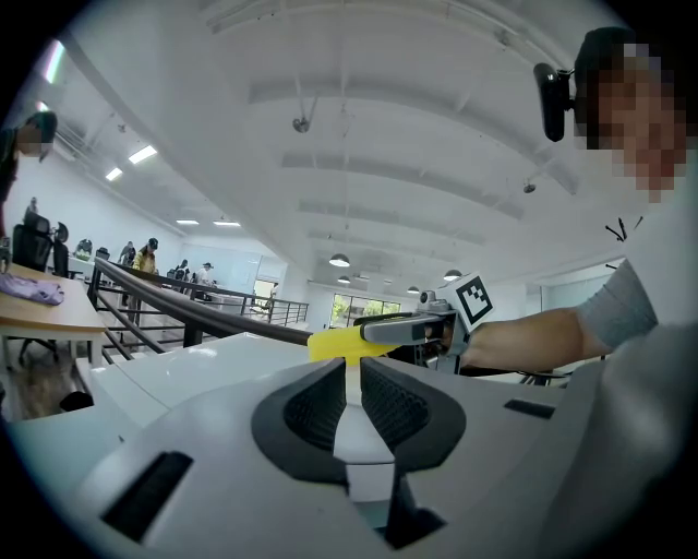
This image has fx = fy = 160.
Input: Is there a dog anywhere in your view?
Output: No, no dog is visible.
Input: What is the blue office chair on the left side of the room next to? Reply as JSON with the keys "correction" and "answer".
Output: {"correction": "The office chair on the left is black, not blue.", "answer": "It is next to a wooden-topped table."}
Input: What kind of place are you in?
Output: You are in a large indoor workspace with white walls and a white curved ceiling.
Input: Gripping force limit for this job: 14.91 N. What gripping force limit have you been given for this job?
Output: The gripping force limit for this job is 14.91 N.
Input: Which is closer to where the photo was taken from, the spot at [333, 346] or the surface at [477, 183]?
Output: spot at [333, 346]
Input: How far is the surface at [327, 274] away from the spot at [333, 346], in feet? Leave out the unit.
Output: 20.2
